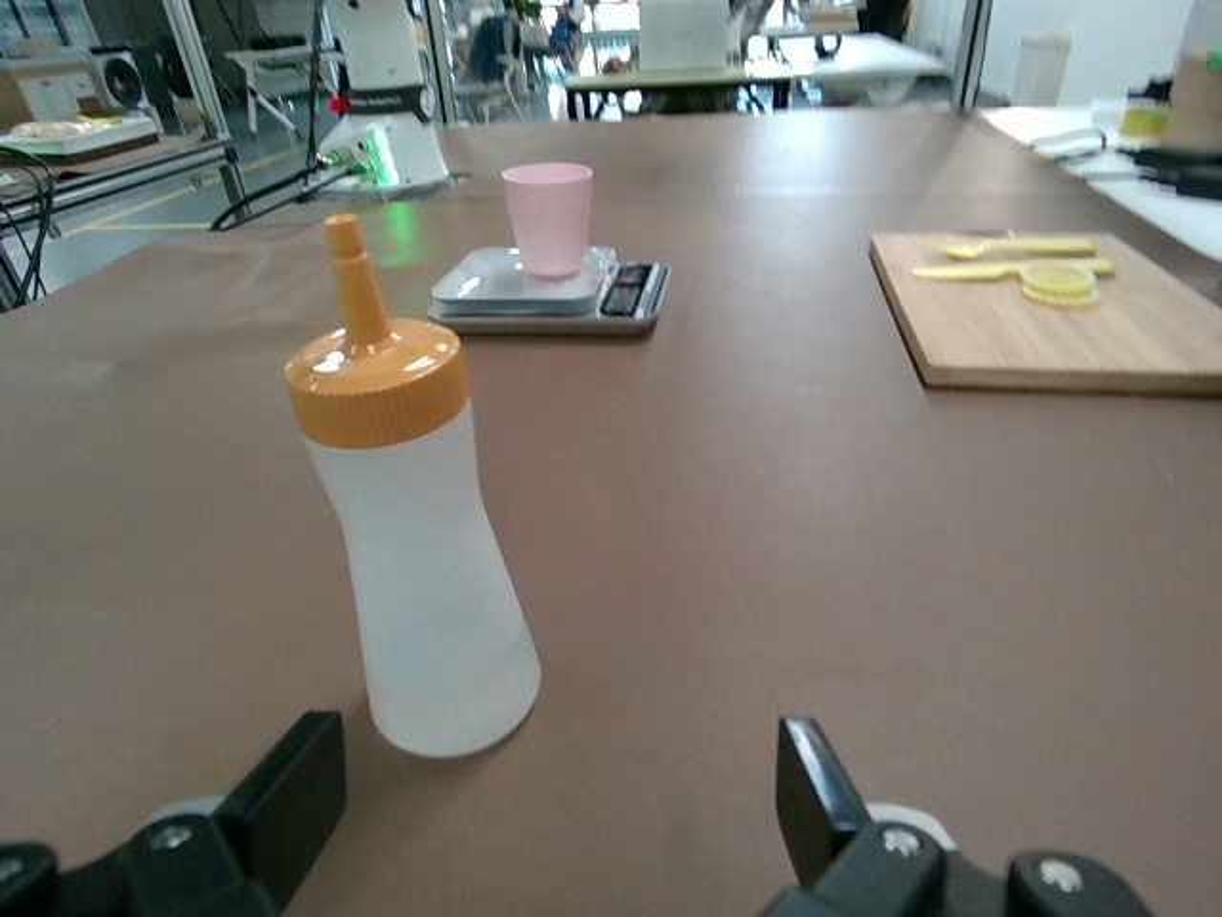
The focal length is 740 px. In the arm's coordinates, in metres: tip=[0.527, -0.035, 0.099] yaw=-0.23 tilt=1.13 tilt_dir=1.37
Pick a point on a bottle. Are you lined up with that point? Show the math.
Bottle: at (379, 396)
Going straight down, the gripper lands: below the image
Gap right in the image ≈ -0.046 m
Gap up in the image ≈ 0.062 m
Image right, in the arm's axes = (cos(yaw), sin(yaw)) = (cos(-0.23), sin(-0.23)) = (0.974, -0.228)
Image up, in the arm's axes = (-sin(yaw), cos(yaw)) = (0.228, 0.974)
Move = gap right × image right + gap up × image up = -0.046 × (0.974, -0.228) + 0.062 × (0.228, 0.974) = (-0.031, 0.071) m
Target = tip + move = (0.527, -0.035) + (-0.031, 0.071) = (0.496, 0.036) m
Length of the move = √((-0.031)² + 0.071²) = 0.077 m
Lined up (within 0.02 m)? 0.077 ≥ 0.02, so no
